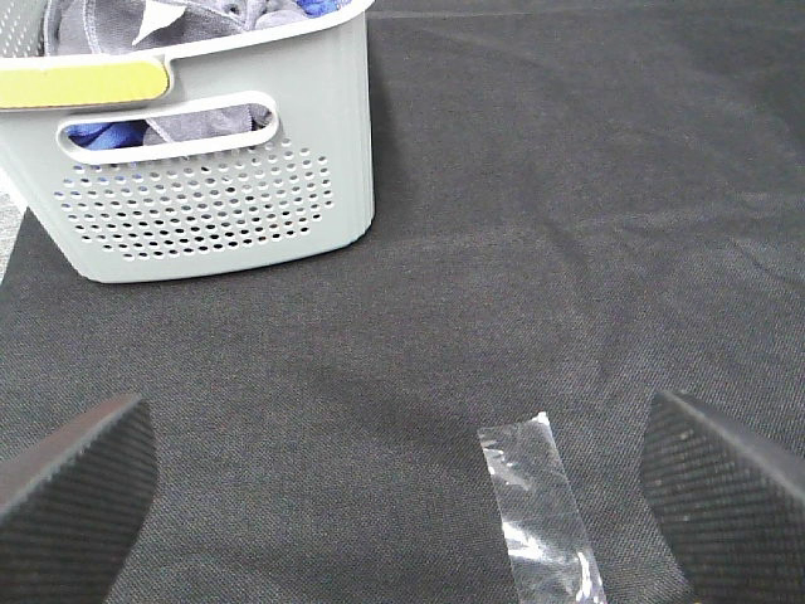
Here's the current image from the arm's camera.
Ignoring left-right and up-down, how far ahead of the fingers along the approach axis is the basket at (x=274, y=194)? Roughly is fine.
It's 30 cm.

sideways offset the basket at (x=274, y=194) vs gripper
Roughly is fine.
8 cm to the left, roughly.

